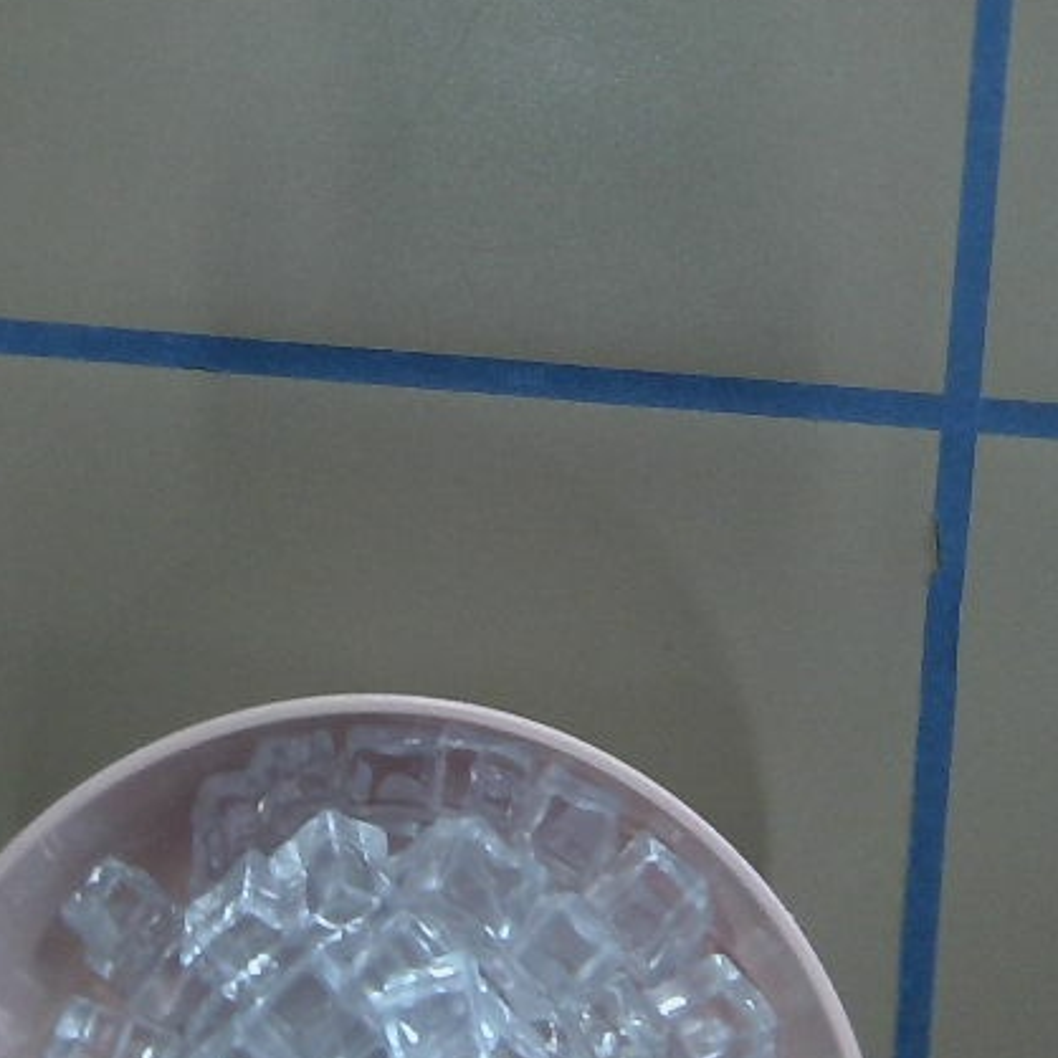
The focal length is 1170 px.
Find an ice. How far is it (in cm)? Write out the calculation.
Location: (122, 912)
Edges: (79, 888), (159, 955)
Span in the image = √((159 - 79)² + (955 - 888)²) = 104 px
Physical span ≈ 2.5 cm
Depth = focal length × physical span / span in the image = 1170 × 2.5 / 104 = 28.1 cm
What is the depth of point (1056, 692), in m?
0.33
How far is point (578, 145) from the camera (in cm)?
33.1
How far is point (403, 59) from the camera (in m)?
0.33
